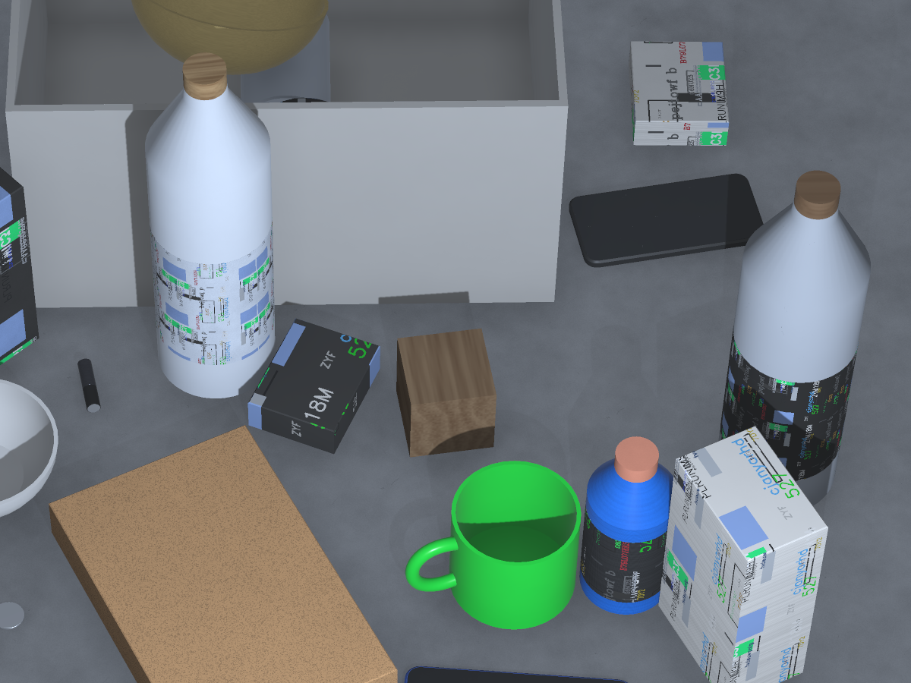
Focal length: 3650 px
- true distance the box @ (x=741, y=561) to the battery @ (x=89, y=385): 0.55 meters
- the bottle @ (x=211, y=236) depth: 2.57 meters
- range to the battery @ (x=89, y=385): 2.70 meters
